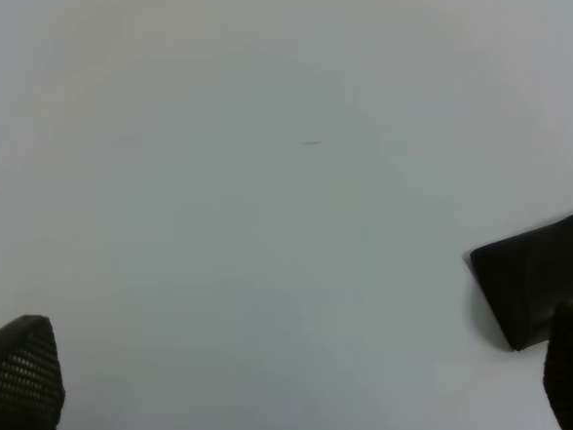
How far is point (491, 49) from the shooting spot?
0.506m

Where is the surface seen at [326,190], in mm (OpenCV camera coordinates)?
(29, -18, 428)

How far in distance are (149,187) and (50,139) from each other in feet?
0.298

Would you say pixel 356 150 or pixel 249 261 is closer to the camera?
pixel 249 261

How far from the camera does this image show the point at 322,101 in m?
0.473

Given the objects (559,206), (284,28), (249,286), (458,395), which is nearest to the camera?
(458,395)

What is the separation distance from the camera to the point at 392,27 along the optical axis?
52.0cm

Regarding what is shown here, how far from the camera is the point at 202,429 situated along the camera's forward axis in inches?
13.40

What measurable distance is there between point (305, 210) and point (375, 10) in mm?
222

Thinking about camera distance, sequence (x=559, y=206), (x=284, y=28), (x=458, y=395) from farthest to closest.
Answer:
1. (x=284, y=28)
2. (x=559, y=206)
3. (x=458, y=395)

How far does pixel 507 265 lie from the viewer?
0.375 m

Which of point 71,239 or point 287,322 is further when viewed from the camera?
point 71,239

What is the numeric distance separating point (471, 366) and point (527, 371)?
33 mm

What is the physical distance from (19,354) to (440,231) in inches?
13.51

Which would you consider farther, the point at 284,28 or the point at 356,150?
the point at 284,28

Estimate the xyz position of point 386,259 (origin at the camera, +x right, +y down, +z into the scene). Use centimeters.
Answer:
(6.7, 3.0, 39.8)

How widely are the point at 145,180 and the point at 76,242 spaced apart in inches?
2.55

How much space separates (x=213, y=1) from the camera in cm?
53.8

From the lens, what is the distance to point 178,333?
37.0 cm

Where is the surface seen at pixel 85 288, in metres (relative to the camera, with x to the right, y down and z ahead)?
(-0.130, 0.047, 0.386)

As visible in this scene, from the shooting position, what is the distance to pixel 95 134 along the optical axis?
455mm

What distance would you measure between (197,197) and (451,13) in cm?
28.8

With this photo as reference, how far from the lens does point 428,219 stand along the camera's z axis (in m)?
0.415
